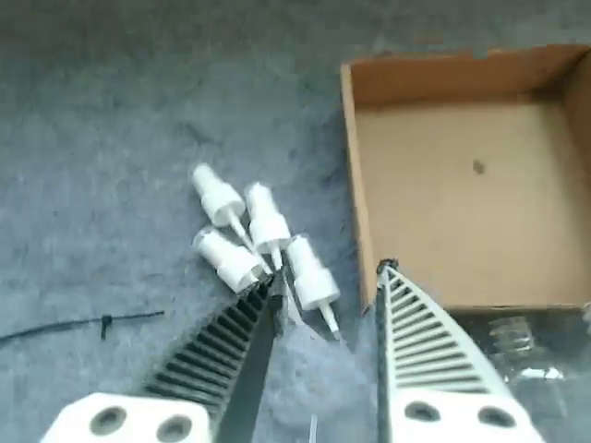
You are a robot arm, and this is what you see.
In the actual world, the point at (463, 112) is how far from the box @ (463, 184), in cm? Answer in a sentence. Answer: I'd say 5.3cm.
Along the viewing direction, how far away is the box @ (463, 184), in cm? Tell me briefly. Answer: 25.7cm or so.
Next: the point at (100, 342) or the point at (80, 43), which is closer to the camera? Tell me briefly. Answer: The point at (100, 342), I think.
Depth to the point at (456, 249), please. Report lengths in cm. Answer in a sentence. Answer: I'd say 24.1cm.
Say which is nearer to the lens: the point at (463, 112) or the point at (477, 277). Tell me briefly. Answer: The point at (477, 277), I think.
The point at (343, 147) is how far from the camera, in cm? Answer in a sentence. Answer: Its depth is about 27.4cm.
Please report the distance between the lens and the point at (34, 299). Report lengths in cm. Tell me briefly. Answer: Around 25.0cm.
